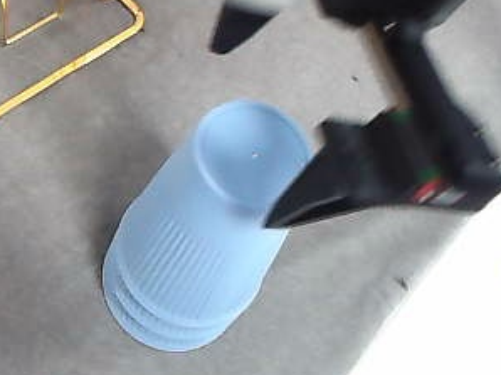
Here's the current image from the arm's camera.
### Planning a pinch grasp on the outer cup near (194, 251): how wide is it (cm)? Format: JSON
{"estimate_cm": 7.2}

